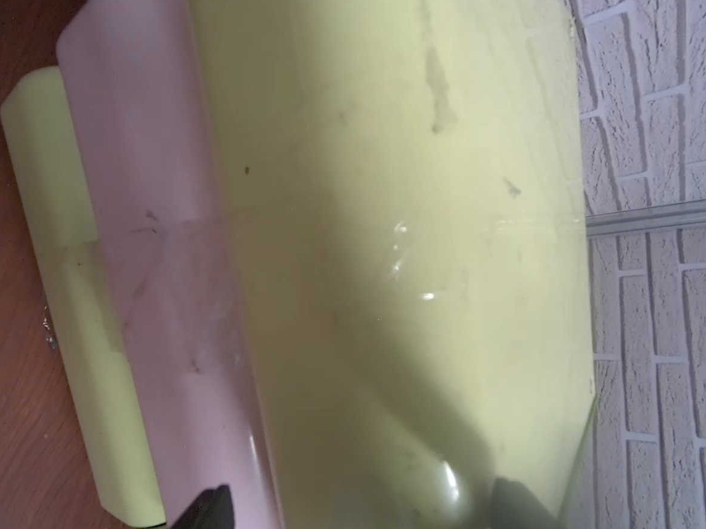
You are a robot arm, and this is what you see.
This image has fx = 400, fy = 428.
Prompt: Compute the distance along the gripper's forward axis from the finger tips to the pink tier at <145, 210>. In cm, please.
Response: ~5.6 centimetres

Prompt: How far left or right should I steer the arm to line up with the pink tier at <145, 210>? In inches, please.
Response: left by 2.7 inches

